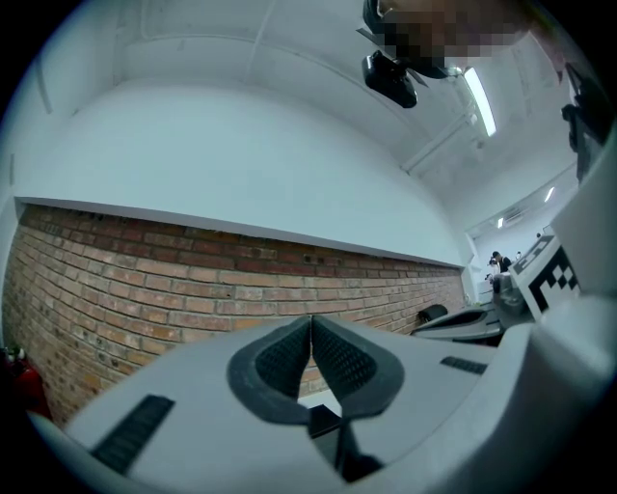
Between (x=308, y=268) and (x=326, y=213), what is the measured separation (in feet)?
0.90

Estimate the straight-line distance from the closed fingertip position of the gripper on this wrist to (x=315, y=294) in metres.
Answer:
0.56

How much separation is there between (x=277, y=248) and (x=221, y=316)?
0.36 m

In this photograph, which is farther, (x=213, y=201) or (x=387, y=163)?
(x=387, y=163)

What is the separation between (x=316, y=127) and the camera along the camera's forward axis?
3.393ft

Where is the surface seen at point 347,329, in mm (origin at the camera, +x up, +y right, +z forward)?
(-53, 25, 84)

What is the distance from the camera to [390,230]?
897 mm

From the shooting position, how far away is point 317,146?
900mm

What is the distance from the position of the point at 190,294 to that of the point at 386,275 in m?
1.06

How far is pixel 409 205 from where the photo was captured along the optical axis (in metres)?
1.26

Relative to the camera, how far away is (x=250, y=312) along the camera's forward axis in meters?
0.50

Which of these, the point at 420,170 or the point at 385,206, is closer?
the point at 385,206

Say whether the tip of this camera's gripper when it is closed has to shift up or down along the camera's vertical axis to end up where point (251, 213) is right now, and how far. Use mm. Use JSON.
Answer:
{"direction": "up", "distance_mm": 171}

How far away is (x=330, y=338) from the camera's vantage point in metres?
0.09

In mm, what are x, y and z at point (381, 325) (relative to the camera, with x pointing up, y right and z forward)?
(-471, 425, 743)

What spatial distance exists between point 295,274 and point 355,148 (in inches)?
51.14

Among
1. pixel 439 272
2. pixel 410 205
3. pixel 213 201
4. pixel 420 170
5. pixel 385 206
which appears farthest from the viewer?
pixel 420 170

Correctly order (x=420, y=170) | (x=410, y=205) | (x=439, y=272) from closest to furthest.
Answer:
1. (x=410, y=205)
2. (x=439, y=272)
3. (x=420, y=170)

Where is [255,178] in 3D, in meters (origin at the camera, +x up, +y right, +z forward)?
(0.292, -0.228, 0.572)

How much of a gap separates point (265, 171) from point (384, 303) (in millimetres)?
989

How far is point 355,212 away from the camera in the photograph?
2.556 feet

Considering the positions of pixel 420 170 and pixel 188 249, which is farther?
pixel 420 170

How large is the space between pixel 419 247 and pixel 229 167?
1399mm

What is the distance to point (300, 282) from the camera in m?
0.64

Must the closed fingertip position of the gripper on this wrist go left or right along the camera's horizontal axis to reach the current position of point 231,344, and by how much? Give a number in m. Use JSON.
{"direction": "left", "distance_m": 0.049}

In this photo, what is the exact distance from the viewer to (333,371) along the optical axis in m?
0.08

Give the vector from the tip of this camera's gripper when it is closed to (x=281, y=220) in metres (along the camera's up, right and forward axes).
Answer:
(0.151, -0.112, 0.441)
